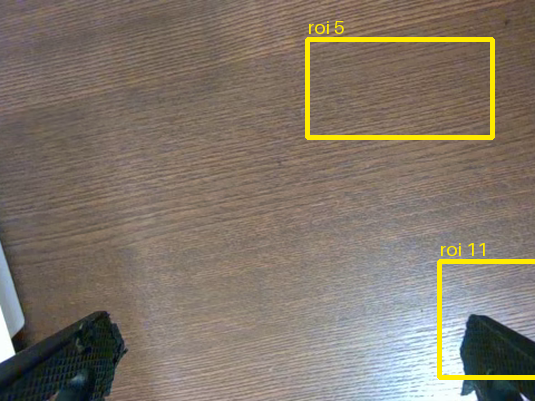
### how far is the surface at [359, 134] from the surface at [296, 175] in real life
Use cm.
5.3 cm.

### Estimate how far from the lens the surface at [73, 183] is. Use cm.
27.3 cm.

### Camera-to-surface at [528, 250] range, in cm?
23.4 cm.

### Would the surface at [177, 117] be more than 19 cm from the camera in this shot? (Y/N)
Y.

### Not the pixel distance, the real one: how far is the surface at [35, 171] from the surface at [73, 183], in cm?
3.2 cm.

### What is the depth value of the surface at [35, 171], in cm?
27.7 cm.

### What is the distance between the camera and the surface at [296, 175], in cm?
25.4 cm.

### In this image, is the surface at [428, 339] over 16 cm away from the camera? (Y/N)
Y.

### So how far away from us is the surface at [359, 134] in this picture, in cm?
24.9 cm.

